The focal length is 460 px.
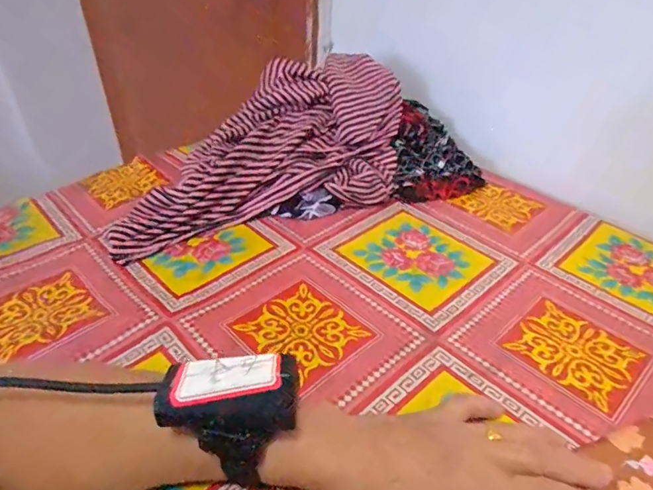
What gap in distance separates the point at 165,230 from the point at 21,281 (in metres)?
0.133

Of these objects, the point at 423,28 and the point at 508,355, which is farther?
the point at 423,28

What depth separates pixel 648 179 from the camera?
0.802 m

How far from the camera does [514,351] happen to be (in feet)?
1.179

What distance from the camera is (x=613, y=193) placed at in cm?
83.1

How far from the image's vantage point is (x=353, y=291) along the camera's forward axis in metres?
0.408

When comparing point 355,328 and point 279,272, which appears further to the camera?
point 279,272

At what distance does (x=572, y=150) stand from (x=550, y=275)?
1.623ft

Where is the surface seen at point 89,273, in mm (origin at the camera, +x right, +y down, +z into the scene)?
(-219, 28, 415)

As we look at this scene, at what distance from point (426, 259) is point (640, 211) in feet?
1.938

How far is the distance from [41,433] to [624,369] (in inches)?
15.71

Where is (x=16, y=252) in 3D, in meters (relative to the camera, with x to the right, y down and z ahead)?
(-0.303, 0.009, 0.441)

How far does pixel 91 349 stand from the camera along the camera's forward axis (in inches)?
13.49

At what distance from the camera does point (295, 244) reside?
1.494 feet

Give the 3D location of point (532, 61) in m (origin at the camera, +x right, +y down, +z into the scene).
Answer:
(0.338, -0.298, 0.787)

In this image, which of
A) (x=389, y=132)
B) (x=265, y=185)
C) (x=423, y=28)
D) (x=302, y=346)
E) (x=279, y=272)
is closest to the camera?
(x=302, y=346)

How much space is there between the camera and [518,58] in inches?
31.01

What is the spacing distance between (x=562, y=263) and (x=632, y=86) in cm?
49.7

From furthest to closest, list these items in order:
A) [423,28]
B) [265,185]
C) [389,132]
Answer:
[423,28] > [389,132] > [265,185]

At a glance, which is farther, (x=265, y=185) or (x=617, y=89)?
(x=617, y=89)

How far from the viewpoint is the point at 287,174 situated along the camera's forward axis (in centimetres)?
49.0

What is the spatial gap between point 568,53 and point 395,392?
0.702m

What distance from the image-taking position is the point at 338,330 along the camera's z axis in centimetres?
36.9
